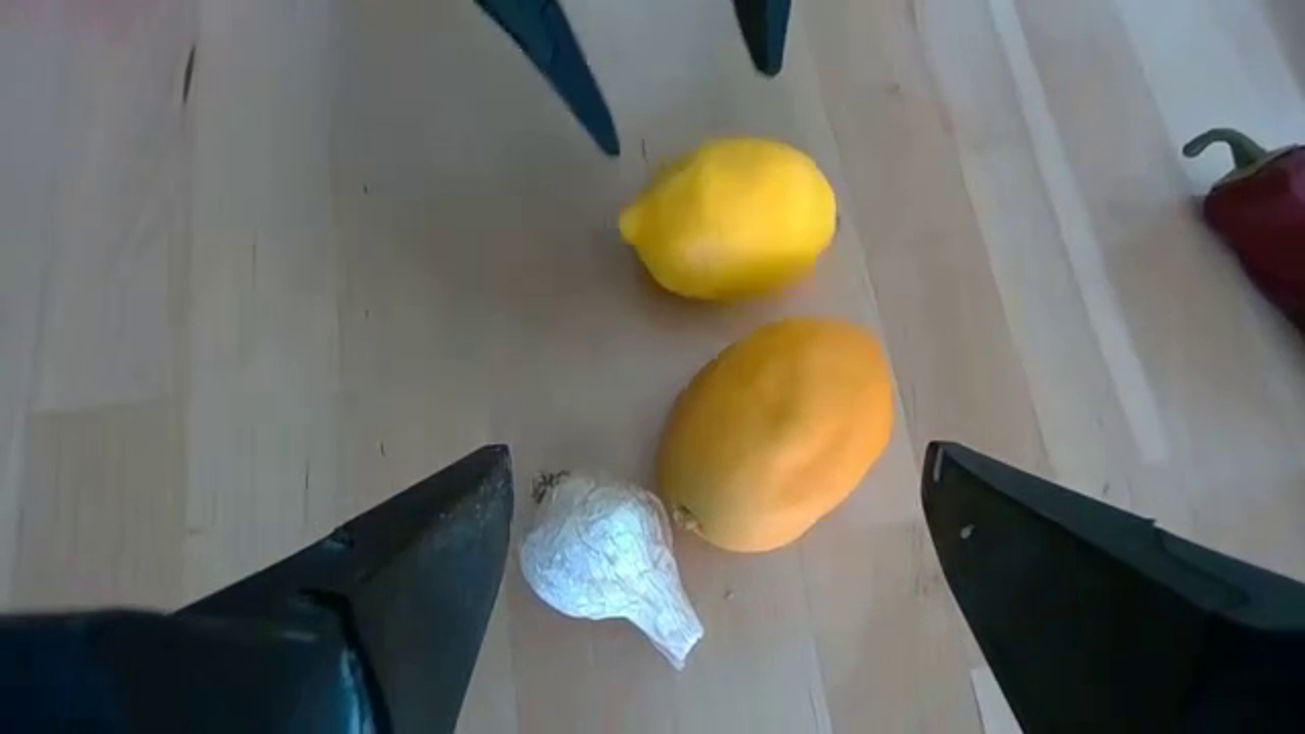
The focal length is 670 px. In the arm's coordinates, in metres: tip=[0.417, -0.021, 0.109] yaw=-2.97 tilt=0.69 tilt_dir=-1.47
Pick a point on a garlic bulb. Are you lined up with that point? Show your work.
Garlic bulb: pixel (602, 561)
Spot straight below the gripper: (671, 524)
Error right in the picture ≈ -0.018 m
Error up in the picture ≈ -0.010 m
Picture right, in the arm's axes = (cos(yaw), sin(yaw)) = (cos(-2.97), sin(-2.97)) = (-0.985, -0.171)
Picture up, in the arm's axes = (-sin(yaw), cos(yaw)) = (0.171, -0.985)
Move = error right · picture right + error up · picture up = -0.018 · (-0.985, -0.171) + (-0.010) · (0.171, -0.985) = (0.016, 0.013) m
Target = tip + move = (0.417, -0.021) + (0.016, 0.013) = (0.433, -0.008) m
Distance to move = √(0.016² + 0.013²) = 0.021 m
Lined up (within 0.02 m)? 0.021 ≥ 0.02, so no
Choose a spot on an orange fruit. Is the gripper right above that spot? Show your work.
Orange fruit: pixel (781, 433)
Spot straight below the gripper: (671, 524)
Error right in the picture ≈ 0.027 m
Error up in the picture ≈ 0.022 m
Picture right, in the arm's axes = (cos(yaw), sin(yaw)) = (cos(-2.97), sin(-2.97)) = (-0.985, -0.171)
Picture up, in the arm's axes = (-sin(yaw), cos(yaw)) = (0.171, -0.985)
Move = error right · picture right + error up · picture up = 0.027 · (-0.985, -0.171) + 0.022 · (0.171, -0.985) = (-0.023, -0.026) m
Target = tip + move = (0.417, -0.021) + (-0.023, -0.026) = (0.394, -0.047) m
Distance to move = √((-0.023)² + (-0.026)²) = 0.035 m
Lined up (within 0.02 m)? 0.035 ≥ 0.02, so no
